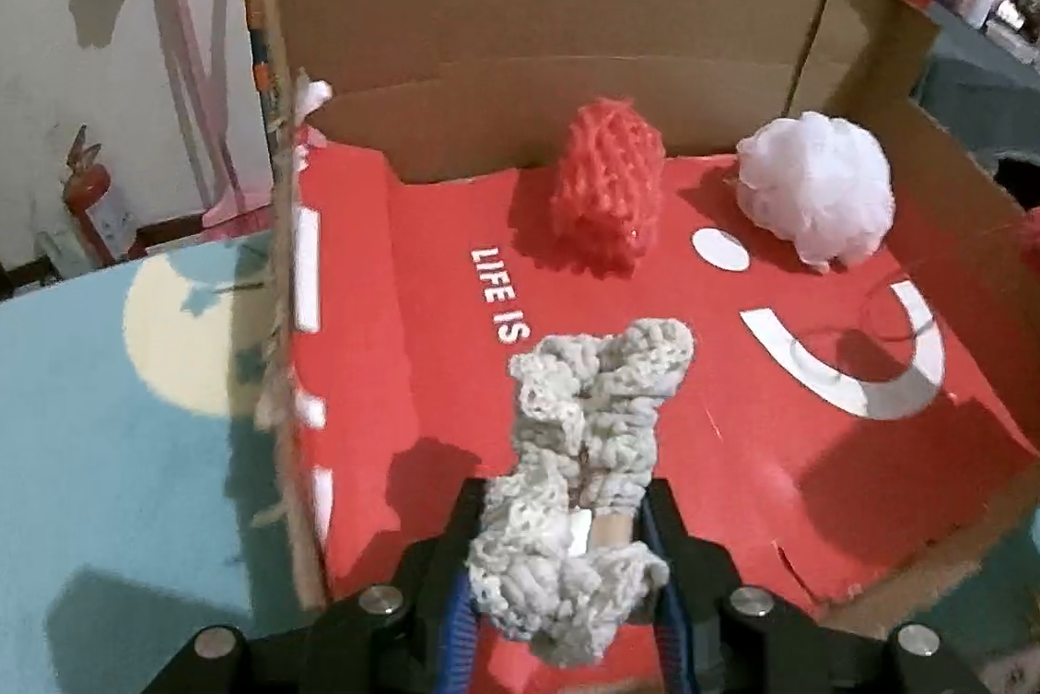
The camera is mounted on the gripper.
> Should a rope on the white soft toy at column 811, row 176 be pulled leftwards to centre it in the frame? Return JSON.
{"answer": "yes"}
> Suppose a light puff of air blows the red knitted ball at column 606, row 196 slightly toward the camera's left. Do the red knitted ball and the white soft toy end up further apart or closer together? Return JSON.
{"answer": "further apart"}
